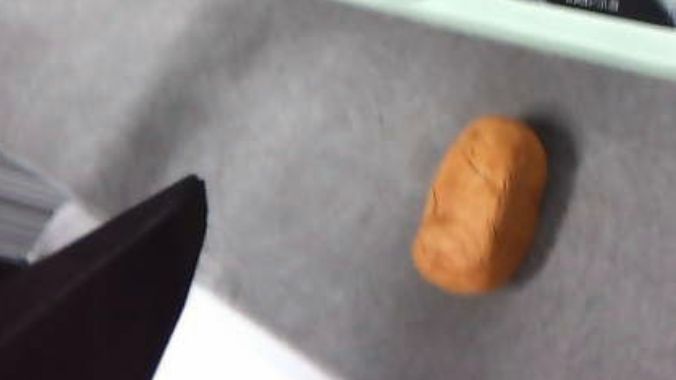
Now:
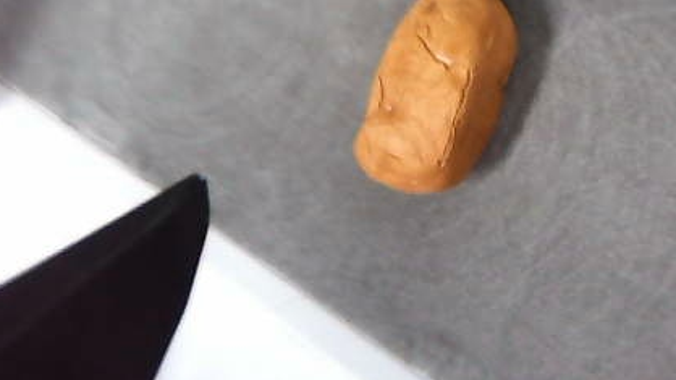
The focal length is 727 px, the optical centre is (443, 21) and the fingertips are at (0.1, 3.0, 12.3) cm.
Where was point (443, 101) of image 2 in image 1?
[484, 206]
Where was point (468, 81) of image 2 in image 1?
[504, 190]
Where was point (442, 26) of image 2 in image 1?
[483, 147]
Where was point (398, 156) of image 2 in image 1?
[448, 254]
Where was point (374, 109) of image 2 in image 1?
[429, 215]
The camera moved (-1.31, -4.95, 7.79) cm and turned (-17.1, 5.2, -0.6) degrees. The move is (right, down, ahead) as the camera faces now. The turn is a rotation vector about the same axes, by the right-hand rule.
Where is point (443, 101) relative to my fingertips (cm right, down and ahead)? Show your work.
Match in image 1: (484, 206)
Lens distortion: small
With the camera's turn undone = (484, 206) rotated by (17.1, -5.2, 0.6) degrees = (416, -15)
Parallax in y = -15 − 101 = -116 px
Pixels from centre = -15 − 21 = -36 px
Depth = (focal length × move down − pixels from centre × move ahead) ÷ parallax = (727 × (-4.95) − (-36) × 7.79) ÷ (-116) = (-3598.65 − (-280.44)) ÷ (-116) = -3318.21 ÷ (-116) = 28.6 cm
Right of the camera = (x − centre x) × depth ÷ focal length = (443 − 443) × 28.6 ÷ 727 = 0.0 cm
Down from the camera = (y − centre y) × depth ÷ focal length = (101 − 21) × 28.6 ÷ 727 = 3.1 cm
From the fingertips = (right, down, depth) − fingertips = (0.0, 3.1, 28.6) − (0.1, 3.0, 12.3) = (-0.1, 0.1, 16.3) cm
Between the fingers? no
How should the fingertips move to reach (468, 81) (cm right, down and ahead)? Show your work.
Match in image 1: (504, 190)
Lens distortion: small
With the camera's turn undone = (504, 190) rotated by (17.1, -5.2, 0.6) degrees = (436, -30)
Parallax in y = -30 − 81 = -111 px
Pixels from centre = -30 − 21 = -51 px
Depth = (focal length × move down − pixels from centre × move ahead) ÷ parallax = (727 × (-4.95) − (-51) × 7.79) ÷ (-111) = (-3598.65 − (-397.29)) ÷ (-111) = -3201.36 ÷ (-111) = 28.8 cm
Right of the camera = (x − centre x) × depth ÷ focal length = (468 − 443) × 28.8 ÷ 727 = 1.0 cm
Down from the camera = (y − centre y) × depth ÷ focal length = (81 − 21) × 28.8 ÷ 727 = 2.4 cm
From the fingertips = (right, down, depth) − fingertips = (1.0, 2.4, 28.8) − (0.1, 3.0, 12.3) = (0.9, -0.6, 16.5) cm
Between the fingers? no
